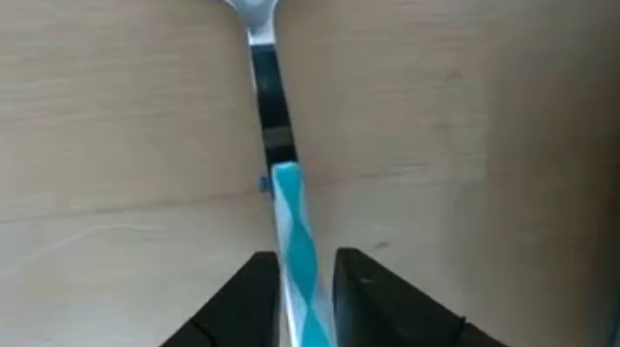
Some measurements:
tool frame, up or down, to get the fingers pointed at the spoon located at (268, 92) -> up
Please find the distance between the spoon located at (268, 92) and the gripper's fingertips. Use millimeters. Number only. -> 35
